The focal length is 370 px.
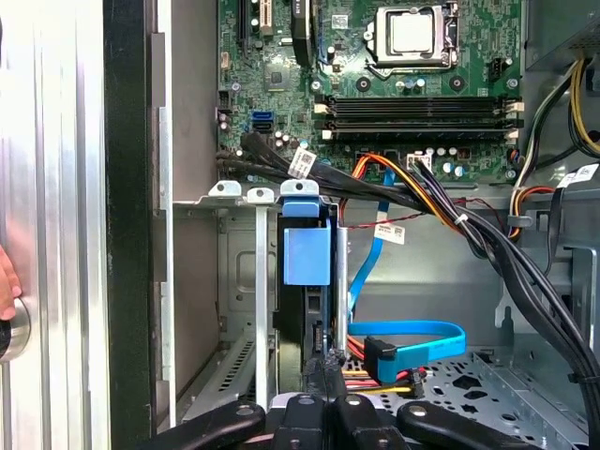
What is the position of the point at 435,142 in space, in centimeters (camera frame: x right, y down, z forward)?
(11.0, -7.0, 29.8)

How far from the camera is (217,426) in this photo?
0.322 feet

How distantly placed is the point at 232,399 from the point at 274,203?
119 millimetres

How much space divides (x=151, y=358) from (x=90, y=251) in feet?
0.74

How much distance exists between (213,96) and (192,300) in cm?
16.3

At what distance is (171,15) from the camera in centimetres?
16.0

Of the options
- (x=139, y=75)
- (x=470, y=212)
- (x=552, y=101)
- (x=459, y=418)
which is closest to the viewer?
(x=459, y=418)

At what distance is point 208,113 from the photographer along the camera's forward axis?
28.8 centimetres

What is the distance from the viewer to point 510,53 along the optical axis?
0.29 meters

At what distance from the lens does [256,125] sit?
30.2 cm

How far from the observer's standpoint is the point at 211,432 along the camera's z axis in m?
0.10

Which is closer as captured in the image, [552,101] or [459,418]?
[459,418]

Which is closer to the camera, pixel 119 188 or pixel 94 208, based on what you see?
pixel 119 188

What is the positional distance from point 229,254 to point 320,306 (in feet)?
0.55

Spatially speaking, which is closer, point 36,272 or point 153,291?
point 153,291

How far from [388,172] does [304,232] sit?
0.415ft

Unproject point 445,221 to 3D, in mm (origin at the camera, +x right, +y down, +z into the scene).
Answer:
(100, -6, 253)

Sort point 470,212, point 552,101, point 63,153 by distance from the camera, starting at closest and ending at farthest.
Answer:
point 470,212, point 552,101, point 63,153

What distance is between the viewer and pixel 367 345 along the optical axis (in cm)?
15.0

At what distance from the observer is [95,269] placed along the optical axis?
344mm

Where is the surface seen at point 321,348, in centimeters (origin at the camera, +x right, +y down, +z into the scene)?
(1.1, 5.6, 17.6)

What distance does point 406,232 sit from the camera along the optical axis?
0.32 metres

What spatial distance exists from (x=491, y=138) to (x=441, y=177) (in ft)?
0.16
